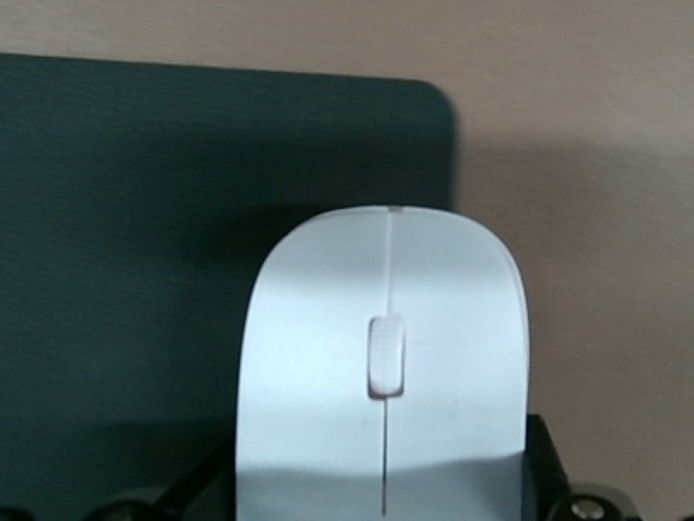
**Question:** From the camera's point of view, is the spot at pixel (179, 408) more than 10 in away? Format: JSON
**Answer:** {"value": false}

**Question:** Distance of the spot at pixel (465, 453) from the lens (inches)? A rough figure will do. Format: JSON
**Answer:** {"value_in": 5}

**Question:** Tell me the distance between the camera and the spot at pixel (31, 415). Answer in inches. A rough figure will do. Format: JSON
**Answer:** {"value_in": 6}

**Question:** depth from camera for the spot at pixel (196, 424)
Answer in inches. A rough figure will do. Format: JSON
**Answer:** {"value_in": 7}

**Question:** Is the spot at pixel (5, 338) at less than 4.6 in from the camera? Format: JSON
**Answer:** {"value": false}

